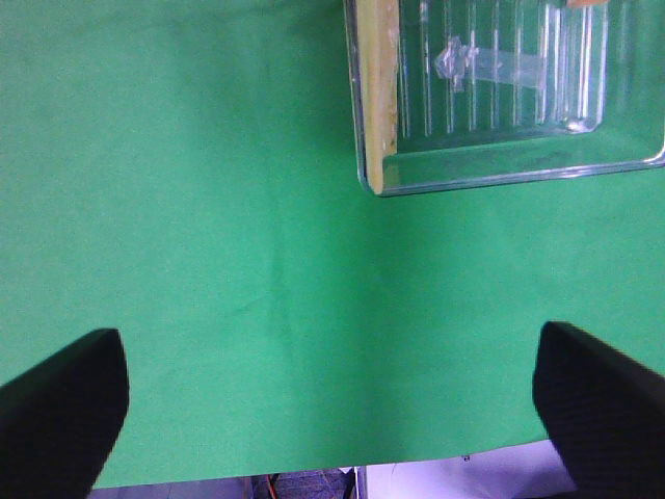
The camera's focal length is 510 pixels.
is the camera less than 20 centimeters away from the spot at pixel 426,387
no
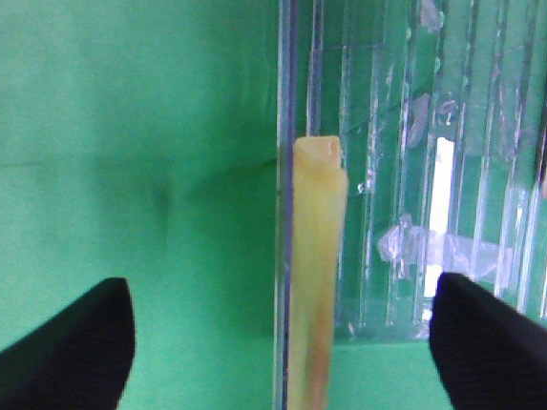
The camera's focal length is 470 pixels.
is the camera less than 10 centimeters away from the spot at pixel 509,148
no
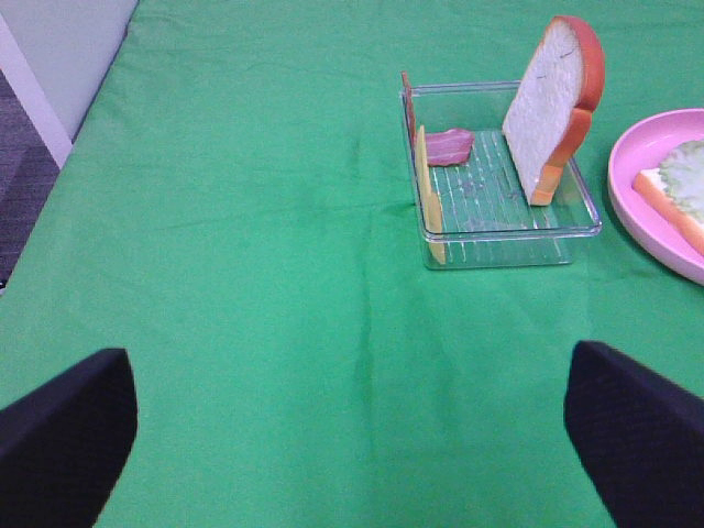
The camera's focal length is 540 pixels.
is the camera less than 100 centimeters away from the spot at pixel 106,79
yes
